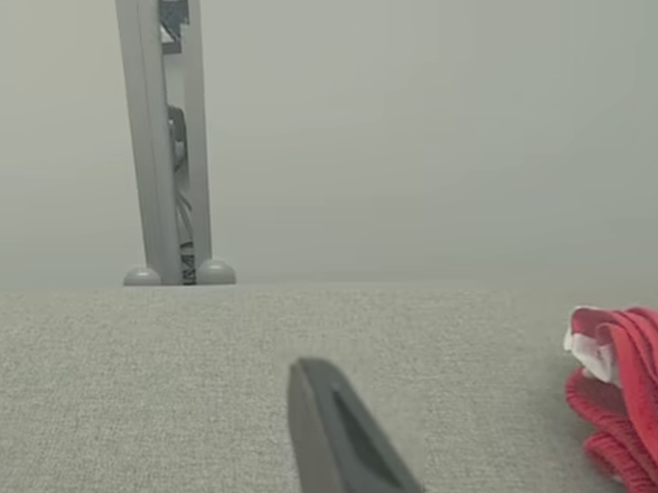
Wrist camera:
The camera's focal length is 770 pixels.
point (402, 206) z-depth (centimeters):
76.0
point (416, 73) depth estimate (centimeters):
71.0
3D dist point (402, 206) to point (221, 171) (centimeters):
17.0
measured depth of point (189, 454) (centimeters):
30.0
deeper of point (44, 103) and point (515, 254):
point (515, 254)
